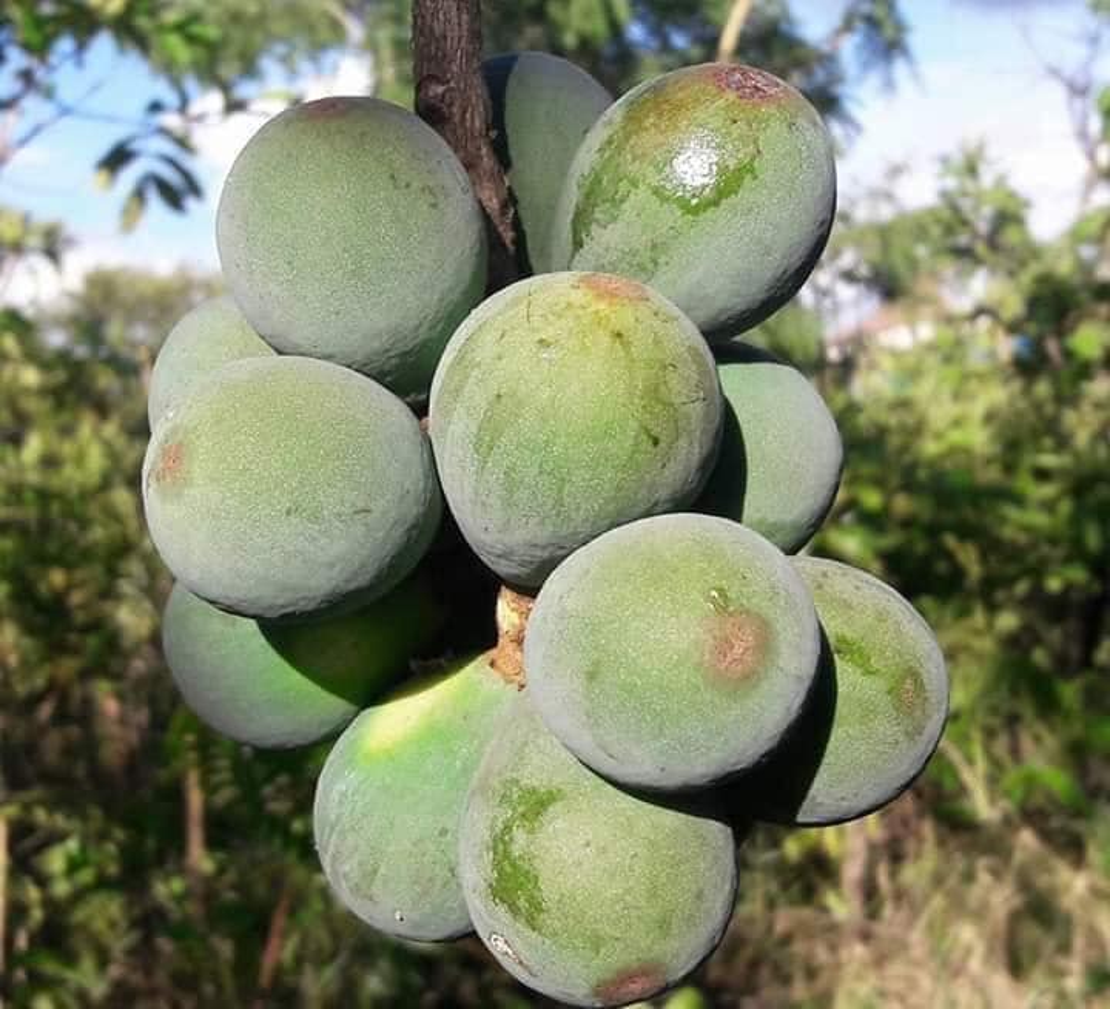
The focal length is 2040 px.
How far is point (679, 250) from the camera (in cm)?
27.9
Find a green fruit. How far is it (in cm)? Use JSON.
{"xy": [569, 418], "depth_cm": 25.6}
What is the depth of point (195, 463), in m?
0.266
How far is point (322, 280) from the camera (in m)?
0.272
